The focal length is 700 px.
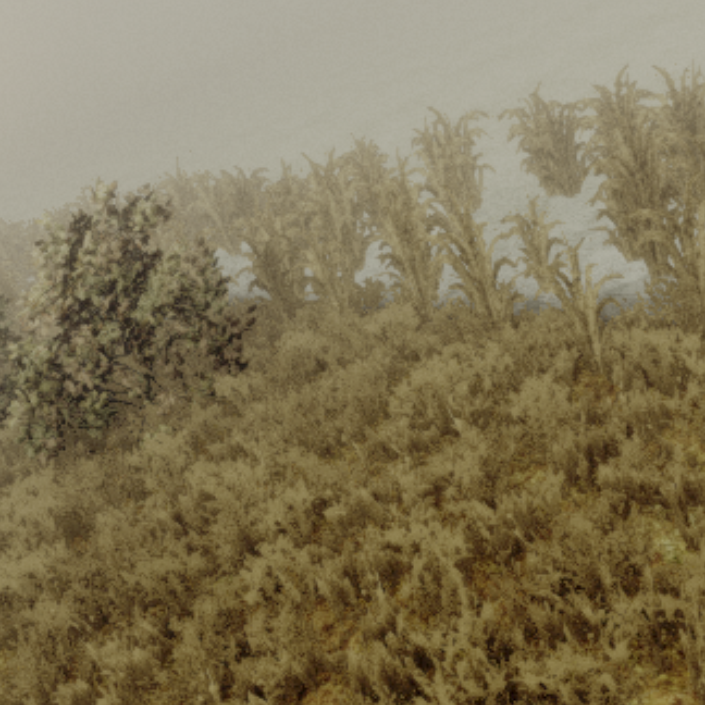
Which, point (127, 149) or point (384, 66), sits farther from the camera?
point (127, 149)

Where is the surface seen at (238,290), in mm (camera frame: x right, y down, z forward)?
(-2048, -1156, 12143)

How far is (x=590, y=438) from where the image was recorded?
18.4 ft

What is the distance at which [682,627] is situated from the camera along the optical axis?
4372 mm

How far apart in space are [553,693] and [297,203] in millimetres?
8630

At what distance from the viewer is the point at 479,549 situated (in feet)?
17.6

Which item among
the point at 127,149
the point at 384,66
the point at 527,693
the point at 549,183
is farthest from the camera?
the point at 127,149

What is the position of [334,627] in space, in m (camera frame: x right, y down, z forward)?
(-0.16, 1.88, 5.26)

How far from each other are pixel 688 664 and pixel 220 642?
2681mm

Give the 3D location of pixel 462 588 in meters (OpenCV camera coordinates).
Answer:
(0.62, 1.35, 4.46)

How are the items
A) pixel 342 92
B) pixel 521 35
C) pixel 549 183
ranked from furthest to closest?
pixel 342 92
pixel 521 35
pixel 549 183

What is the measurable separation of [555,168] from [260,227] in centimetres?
456

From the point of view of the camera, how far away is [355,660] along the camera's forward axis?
4.53 metres

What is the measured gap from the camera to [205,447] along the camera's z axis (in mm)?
7379

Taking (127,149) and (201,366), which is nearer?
(201,366)

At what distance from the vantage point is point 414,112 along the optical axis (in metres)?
21.1

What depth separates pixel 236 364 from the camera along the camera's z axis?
8.03 meters

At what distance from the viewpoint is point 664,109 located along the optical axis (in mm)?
8110

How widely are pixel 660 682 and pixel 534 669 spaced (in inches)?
29.5

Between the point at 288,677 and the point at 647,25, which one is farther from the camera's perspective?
the point at 647,25

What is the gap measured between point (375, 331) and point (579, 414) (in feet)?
8.68
